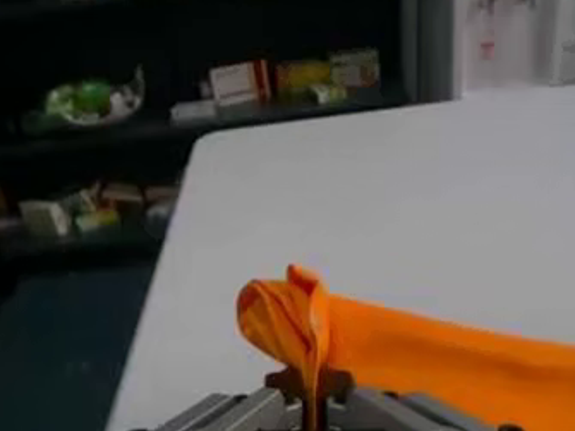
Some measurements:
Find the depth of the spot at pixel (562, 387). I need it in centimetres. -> The depth is 27.1 cm.
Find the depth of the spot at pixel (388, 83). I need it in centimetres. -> The depth is 176.7 cm.
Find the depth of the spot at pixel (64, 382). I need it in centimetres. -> The depth is 154.3 cm.
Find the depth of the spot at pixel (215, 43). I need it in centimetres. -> The depth is 177.9 cm.
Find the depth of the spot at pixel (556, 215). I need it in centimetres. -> The depth is 39.8 cm.
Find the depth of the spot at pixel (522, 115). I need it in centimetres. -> The depth is 55.4 cm.
